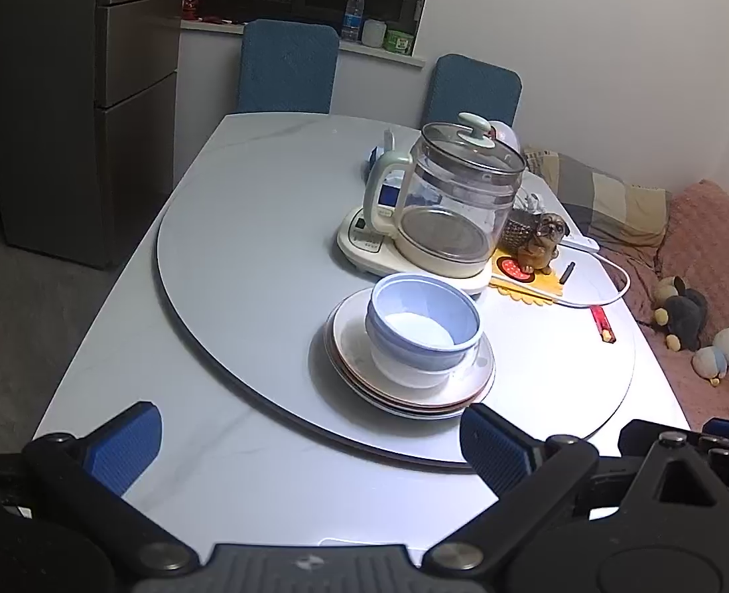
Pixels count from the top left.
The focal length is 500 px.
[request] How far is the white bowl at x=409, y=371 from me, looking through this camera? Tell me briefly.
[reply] I'd estimate 49.3 centimeters.
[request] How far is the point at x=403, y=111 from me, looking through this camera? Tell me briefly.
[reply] I'd estimate 190.8 centimeters.
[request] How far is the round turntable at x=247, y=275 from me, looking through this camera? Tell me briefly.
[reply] I'd estimate 66.1 centimeters.
